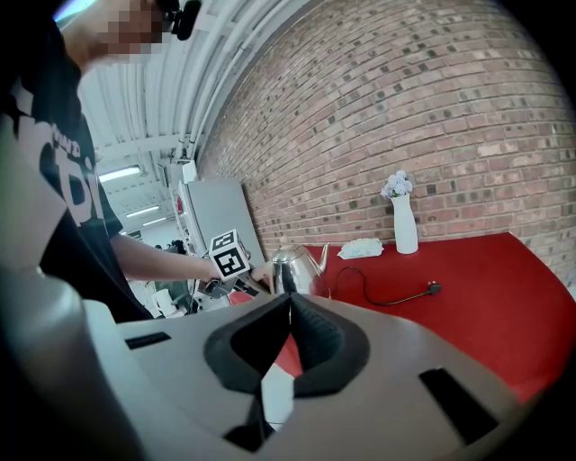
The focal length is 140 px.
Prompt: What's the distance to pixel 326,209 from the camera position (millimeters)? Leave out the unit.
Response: 804

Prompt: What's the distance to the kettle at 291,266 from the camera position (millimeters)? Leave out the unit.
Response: 324

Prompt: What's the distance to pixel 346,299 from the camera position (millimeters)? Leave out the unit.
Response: 365

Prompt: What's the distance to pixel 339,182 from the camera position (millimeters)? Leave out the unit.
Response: 692

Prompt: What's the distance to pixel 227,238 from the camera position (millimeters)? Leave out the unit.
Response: 284

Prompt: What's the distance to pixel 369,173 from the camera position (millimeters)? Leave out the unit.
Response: 573

